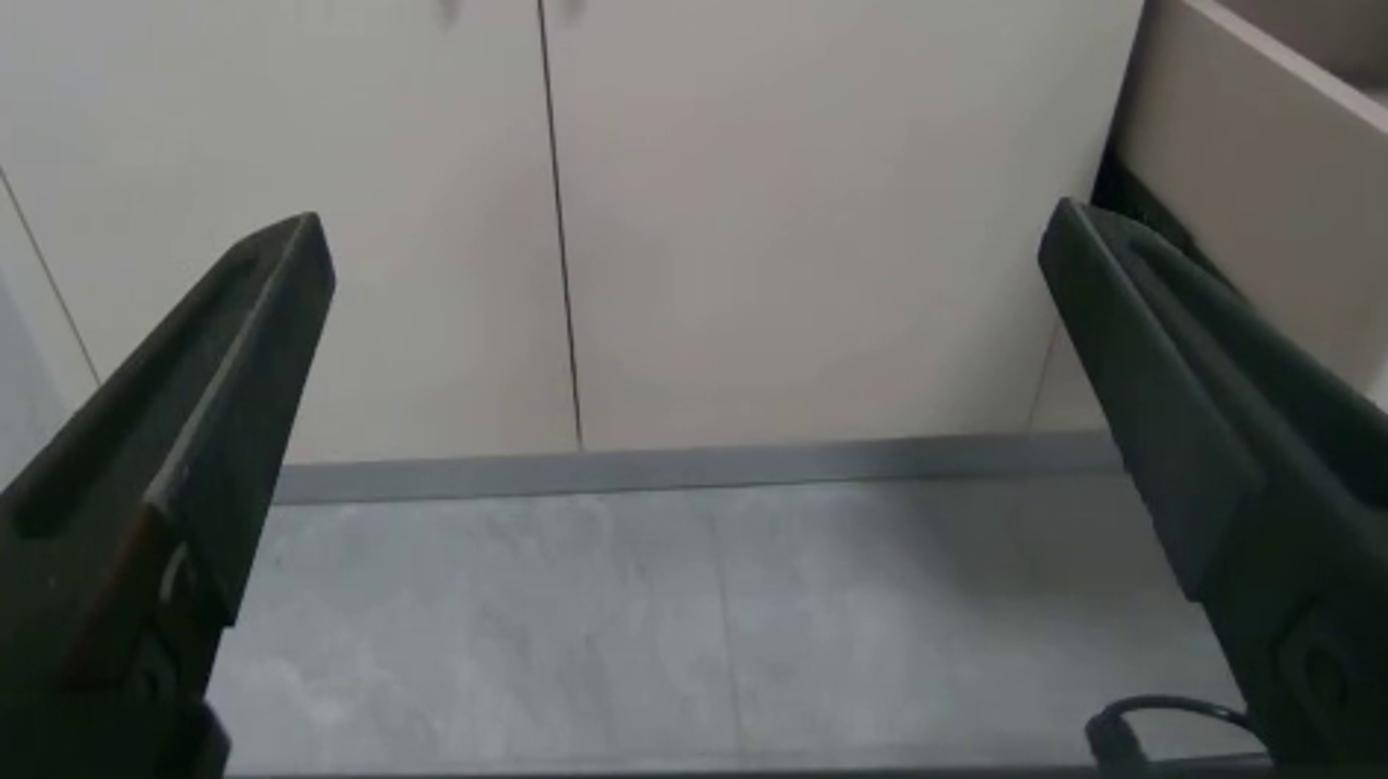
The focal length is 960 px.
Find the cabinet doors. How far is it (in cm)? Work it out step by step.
Pixel: (798, 92)
Edge pixels: (554, 94), (1110, 94)
Apparent span = 1110 - 554 = 556 px
True span ≈ 39.6 cm
Distance from the camera = focal length · true span / apparent span = 960 · 39.6 / 556 = 68.4 cm
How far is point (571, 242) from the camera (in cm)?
73.8
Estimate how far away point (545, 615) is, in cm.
86.0
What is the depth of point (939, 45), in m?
0.651
